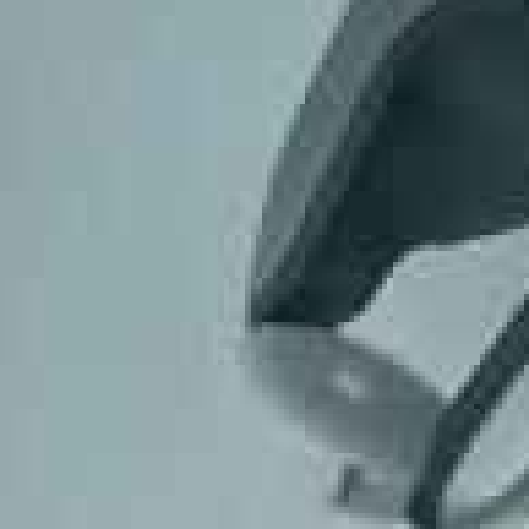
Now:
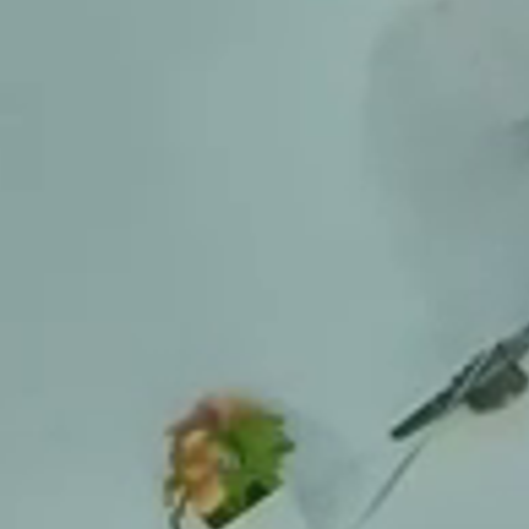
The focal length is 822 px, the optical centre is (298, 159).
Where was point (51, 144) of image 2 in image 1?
[98, 385]
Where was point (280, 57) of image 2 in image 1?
hidden
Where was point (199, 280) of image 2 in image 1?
[278, 474]
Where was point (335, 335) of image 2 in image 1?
hidden
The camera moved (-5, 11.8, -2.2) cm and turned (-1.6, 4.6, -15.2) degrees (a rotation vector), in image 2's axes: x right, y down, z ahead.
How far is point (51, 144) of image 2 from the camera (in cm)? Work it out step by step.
Same point in image 1: (98, 385)
Lens distortion: too large to triangulate
Depth by eye ≈ 63.6 cm
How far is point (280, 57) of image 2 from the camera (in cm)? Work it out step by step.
Same point in image 1: hidden, so can't triangulate
Depth by eye ≈ 70.0 cm
